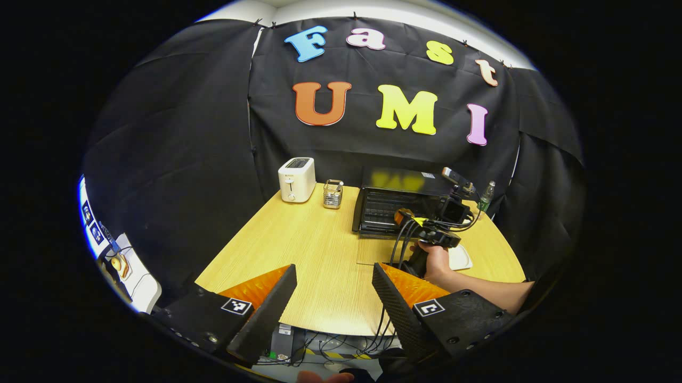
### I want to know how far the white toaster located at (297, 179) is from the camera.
61.4 cm

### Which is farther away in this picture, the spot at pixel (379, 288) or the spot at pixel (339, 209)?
the spot at pixel (339, 209)

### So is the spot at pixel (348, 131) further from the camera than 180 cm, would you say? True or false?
false

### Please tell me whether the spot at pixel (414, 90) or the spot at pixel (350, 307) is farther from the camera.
the spot at pixel (414, 90)

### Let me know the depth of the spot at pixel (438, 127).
71.8 cm

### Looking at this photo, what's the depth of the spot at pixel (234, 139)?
70.5 cm

